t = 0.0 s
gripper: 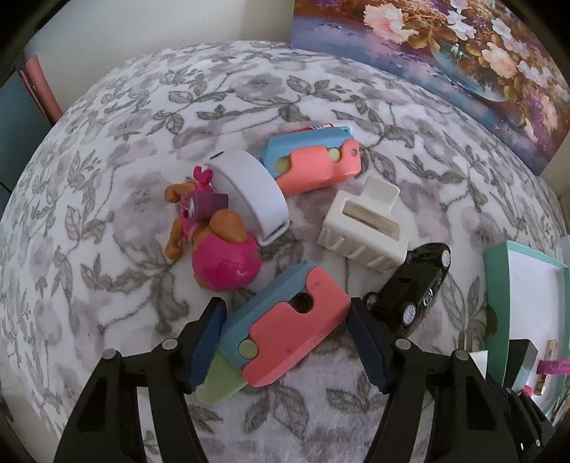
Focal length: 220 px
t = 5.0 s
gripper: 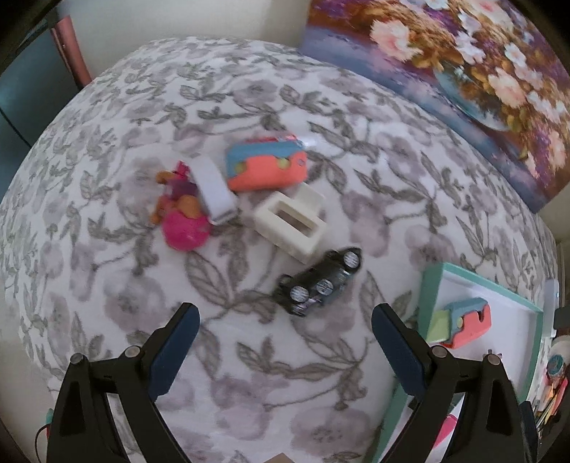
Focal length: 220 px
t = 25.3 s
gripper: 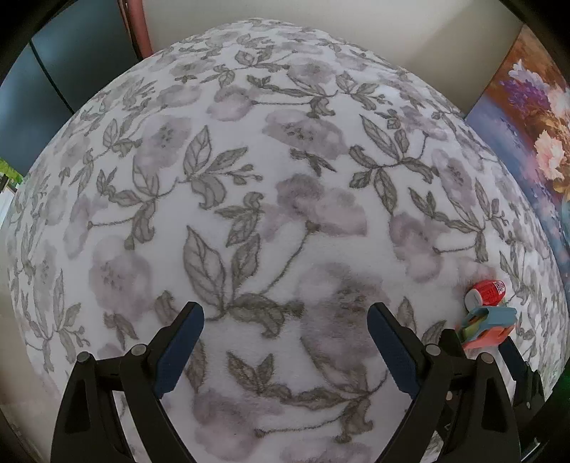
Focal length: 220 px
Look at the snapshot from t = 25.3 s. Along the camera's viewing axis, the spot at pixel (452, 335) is 4.5in out.
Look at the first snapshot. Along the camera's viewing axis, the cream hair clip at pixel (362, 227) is 4.4in out.
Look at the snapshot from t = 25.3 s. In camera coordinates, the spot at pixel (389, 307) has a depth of 5.2in.
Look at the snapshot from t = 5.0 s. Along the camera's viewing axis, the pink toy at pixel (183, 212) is 5.9in out.
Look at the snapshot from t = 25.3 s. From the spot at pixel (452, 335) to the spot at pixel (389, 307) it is 2.3in.
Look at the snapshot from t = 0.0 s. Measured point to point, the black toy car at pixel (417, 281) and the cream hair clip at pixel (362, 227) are 1.7in apart.
